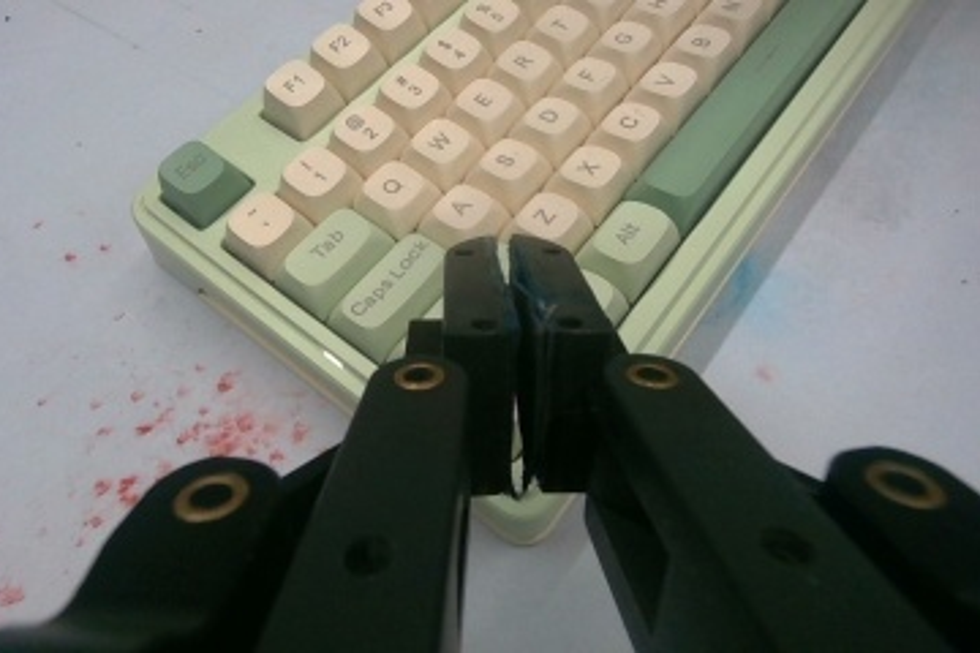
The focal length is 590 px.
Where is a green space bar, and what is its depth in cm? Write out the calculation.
Location: (681, 183)
Edges: (722, 82), (772, 121)
Apparent size = √((772 - 722)² + (121 - 82)²) = 63 px
Actual size ≈ 1.7 cm
Depth = focal length × actual size / apparent size = 590 × 1.7 / 63 = 15.9 cm
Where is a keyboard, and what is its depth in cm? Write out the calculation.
Location: (605, 126)
Edges: (134, 204), (777, 204)
Apparent size = 777 - 134 = 643 px
Actual size ≈ 17.4 cm
Depth = focal length × actual size / apparent size = 590 × 17.4 / 643 = 16.0 cm
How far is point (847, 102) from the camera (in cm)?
17.6
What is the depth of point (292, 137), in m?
0.170
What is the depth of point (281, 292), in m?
0.147
